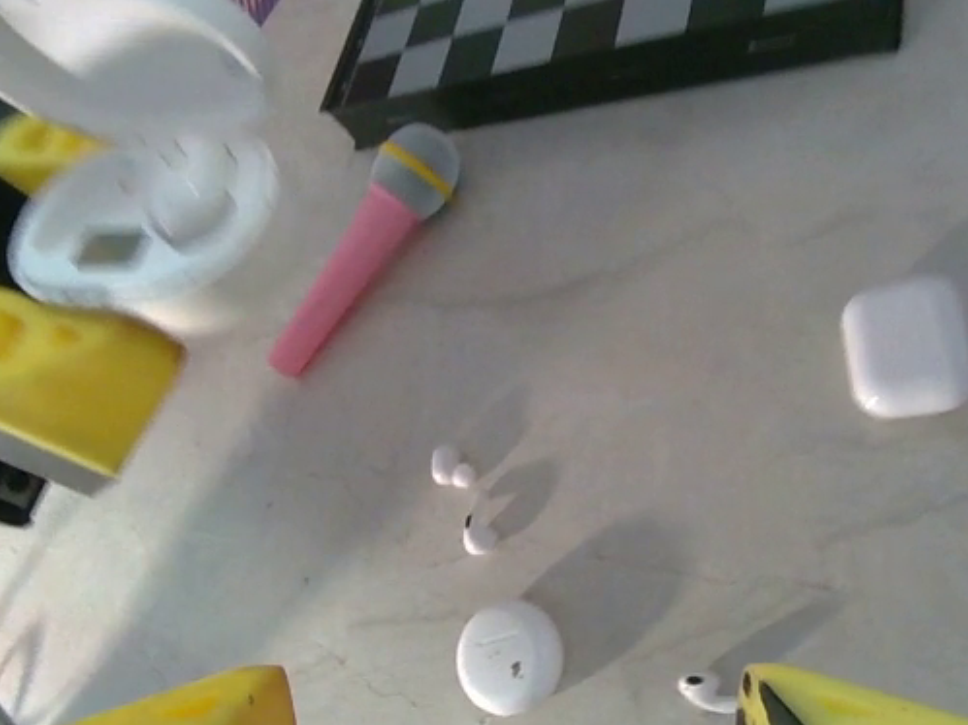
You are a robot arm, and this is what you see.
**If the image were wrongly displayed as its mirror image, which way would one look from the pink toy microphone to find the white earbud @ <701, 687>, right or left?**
Left.

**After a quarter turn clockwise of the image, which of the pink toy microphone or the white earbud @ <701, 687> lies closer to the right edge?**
The pink toy microphone.

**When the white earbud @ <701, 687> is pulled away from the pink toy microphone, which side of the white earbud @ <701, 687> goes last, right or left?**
Left.

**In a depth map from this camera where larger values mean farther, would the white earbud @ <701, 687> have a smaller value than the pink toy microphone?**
Yes.

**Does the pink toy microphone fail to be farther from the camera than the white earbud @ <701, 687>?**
No.

